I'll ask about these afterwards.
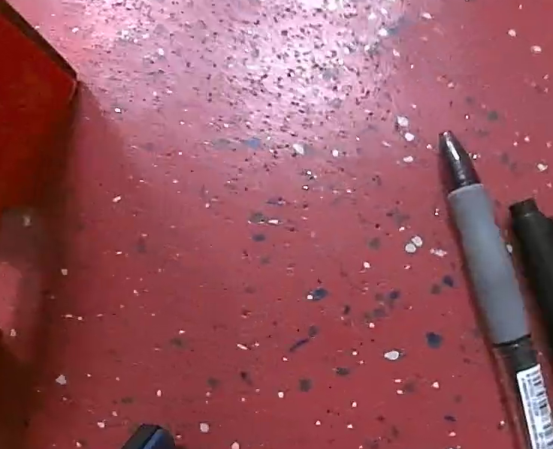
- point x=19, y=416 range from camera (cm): 12.6
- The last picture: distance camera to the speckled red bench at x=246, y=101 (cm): 13.1
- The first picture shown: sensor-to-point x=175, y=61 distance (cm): 13.8
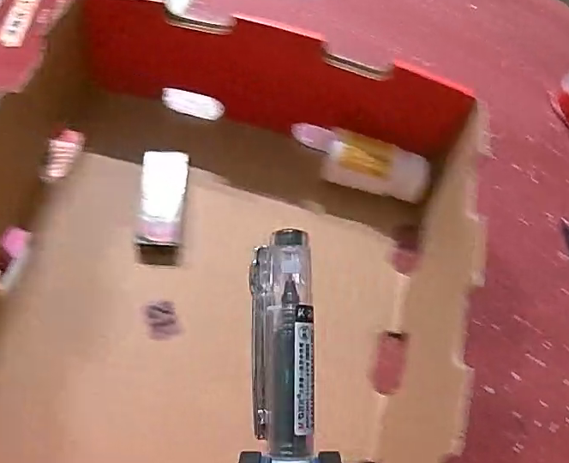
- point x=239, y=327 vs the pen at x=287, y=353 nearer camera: pen at x=287, y=353
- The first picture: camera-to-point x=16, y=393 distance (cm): 12.7
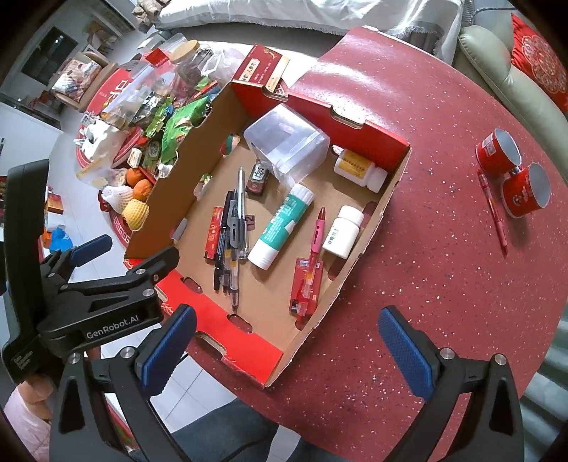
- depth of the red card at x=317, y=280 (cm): 26.2
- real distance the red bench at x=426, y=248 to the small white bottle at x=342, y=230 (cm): 12.4
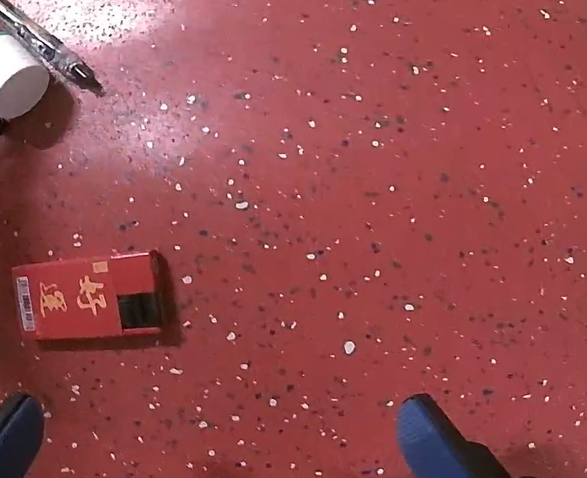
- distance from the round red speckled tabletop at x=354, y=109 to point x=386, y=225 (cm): 5.0
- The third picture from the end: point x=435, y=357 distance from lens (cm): 24.7
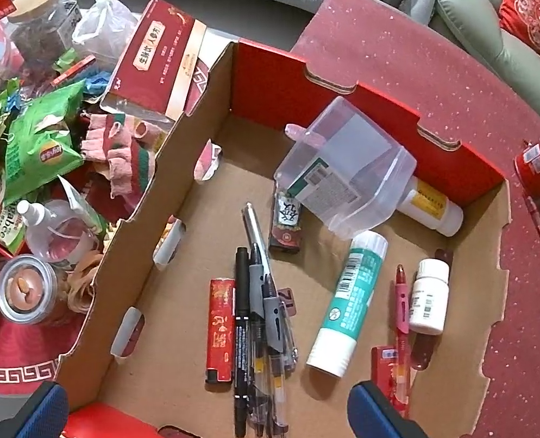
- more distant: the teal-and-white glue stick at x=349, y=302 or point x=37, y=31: point x=37, y=31
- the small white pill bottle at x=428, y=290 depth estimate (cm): 24.4
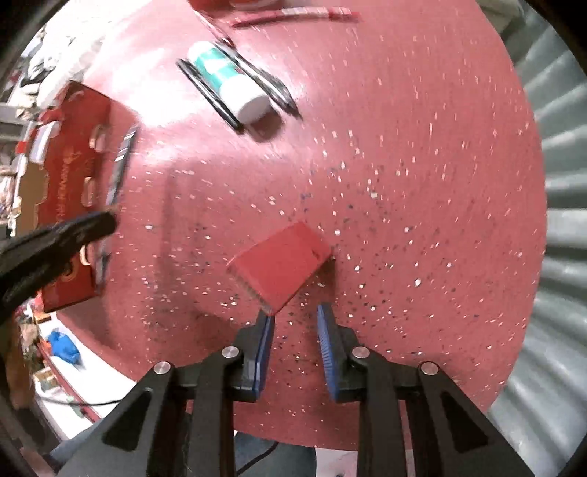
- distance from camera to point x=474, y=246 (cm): 15.2
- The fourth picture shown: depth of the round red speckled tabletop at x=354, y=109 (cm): 17.6
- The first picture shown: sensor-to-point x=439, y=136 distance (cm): 11.8
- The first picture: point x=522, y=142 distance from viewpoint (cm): 11.5
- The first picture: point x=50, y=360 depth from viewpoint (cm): 12.7
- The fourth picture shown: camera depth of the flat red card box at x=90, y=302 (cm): 16.3
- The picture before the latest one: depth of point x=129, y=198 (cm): 39.4
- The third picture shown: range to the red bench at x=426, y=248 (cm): 24.9
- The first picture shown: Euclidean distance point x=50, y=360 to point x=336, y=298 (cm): 9.0
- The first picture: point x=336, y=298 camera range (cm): 11.6
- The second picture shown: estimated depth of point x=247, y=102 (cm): 33.6
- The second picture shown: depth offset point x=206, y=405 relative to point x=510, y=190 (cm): -11.0
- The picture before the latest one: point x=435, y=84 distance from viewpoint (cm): 39.1
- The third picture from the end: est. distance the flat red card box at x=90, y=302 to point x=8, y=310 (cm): 5.3
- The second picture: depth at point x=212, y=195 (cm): 32.3
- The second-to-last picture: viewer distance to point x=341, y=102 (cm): 23.4
